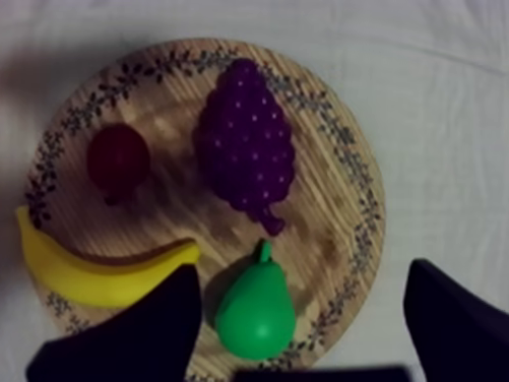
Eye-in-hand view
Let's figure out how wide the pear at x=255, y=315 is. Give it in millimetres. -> 61 millimetres.
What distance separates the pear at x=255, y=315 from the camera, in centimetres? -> 29.2 centimetres.
